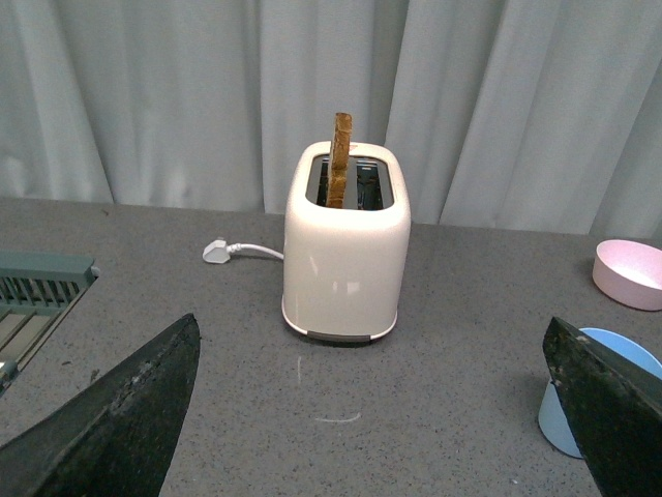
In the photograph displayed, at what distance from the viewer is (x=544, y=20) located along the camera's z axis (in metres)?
0.520

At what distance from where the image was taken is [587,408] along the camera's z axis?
0.276 feet

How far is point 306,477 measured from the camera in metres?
0.339

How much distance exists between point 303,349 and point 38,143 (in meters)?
0.567

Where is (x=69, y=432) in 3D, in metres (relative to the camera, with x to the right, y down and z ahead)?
(-0.040, 0.027, 0.062)

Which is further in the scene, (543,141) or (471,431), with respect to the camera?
(543,141)

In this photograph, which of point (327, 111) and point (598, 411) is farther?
point (327, 111)

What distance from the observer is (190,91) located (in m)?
0.606

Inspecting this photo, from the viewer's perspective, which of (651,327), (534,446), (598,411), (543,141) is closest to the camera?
(598,411)

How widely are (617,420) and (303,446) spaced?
32.6 cm

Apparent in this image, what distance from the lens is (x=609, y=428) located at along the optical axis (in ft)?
0.256

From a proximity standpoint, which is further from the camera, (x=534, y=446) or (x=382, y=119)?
(x=382, y=119)

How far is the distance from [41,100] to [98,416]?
723 millimetres

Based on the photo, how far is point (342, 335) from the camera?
448 mm

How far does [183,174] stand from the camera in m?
0.688

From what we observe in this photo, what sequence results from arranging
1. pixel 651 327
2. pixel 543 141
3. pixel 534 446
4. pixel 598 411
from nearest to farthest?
pixel 598 411 → pixel 534 446 → pixel 651 327 → pixel 543 141

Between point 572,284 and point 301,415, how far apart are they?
441 millimetres

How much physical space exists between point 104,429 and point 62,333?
0.478m

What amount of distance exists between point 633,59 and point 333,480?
0.641 meters

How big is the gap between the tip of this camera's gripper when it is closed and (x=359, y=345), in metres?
0.376

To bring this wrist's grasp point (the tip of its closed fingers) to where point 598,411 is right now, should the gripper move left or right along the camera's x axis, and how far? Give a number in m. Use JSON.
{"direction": "right", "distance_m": 0.043}

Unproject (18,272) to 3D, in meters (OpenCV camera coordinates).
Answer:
(-0.417, 0.024, 0.546)

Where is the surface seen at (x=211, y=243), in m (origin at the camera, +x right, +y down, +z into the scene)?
(-0.168, -0.015, 0.582)

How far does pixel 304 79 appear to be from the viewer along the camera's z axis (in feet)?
1.915

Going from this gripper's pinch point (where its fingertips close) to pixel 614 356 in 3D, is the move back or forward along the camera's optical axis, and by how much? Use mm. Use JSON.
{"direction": "back", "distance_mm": 20}

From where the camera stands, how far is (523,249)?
66.8 centimetres

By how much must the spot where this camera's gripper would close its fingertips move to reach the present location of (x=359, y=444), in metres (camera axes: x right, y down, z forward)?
(0.015, 0.151, 0.265)
